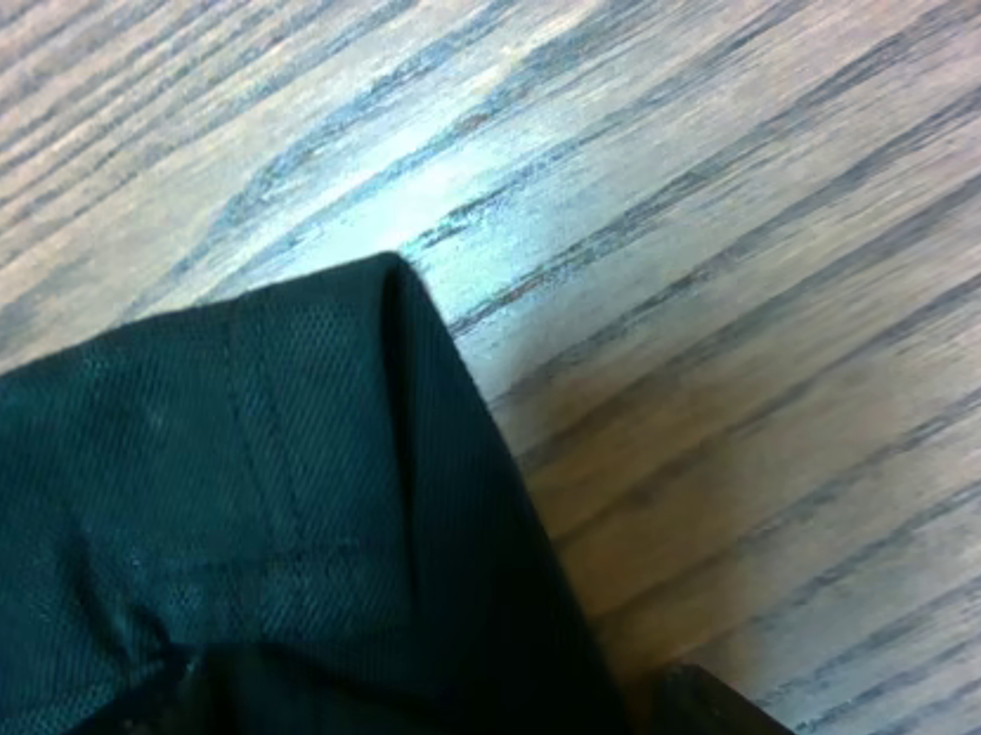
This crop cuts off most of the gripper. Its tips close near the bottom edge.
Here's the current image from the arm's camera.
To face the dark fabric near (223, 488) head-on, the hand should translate 0.026 metres left and 0.022 metres up.
